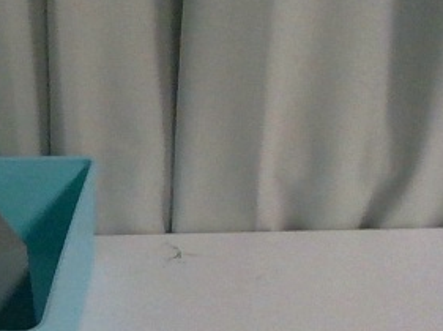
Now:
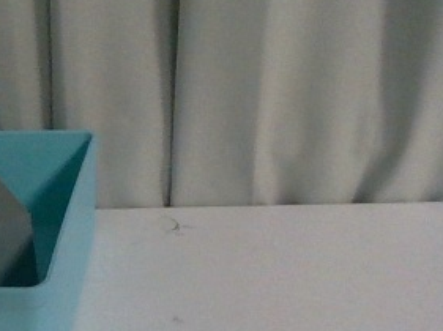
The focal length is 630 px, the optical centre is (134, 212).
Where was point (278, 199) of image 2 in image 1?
[282, 225]
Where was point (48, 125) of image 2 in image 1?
[45, 147]
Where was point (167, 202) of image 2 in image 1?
[169, 228]
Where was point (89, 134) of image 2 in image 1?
[87, 160]
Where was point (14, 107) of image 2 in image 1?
[11, 131]
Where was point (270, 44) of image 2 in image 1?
[275, 68]
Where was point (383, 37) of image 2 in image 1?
[392, 59]
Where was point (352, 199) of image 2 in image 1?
[358, 225]
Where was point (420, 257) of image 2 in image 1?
[430, 286]
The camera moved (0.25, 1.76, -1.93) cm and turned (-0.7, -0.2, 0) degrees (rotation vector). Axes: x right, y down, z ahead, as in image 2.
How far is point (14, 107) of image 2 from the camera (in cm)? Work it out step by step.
Same point in image 1: (11, 131)
Lens distortion: small
Without the rotation = (11, 131) rotated by (0.7, 0.2, 0) degrees = (13, 123)
Disparity in y = 123 − 107 = 16 px
Pixels from centre = 123 − 212 = -89 px
Depth = (focal length × move down − pixels from centre × move ahead) / disparity = (630 × 1.76 − (-89) × (-1.93)) / 16 = (1108.8 − 171.77) / 16 = 937.03 / 16 = 58.6 cm
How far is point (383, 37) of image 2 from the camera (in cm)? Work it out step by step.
Same point in image 1: (392, 59)
Lens distortion: small
Without the rotation = (392, 59) rotated by (0.7, 0.2, 0) degrees = (395, 51)
Disparity in y = 51 − 37 = 14 px
Pixels from centre = 51 − 212 = -161 px
Depth = (focal length × move down − pixels from centre × move ahead) / disparity = (630 × 1.76 − (-161) × (-1.93)) / 14 = (1108.8 − 310.73) / 14 = 798.07 / 14 = 57.0 cm
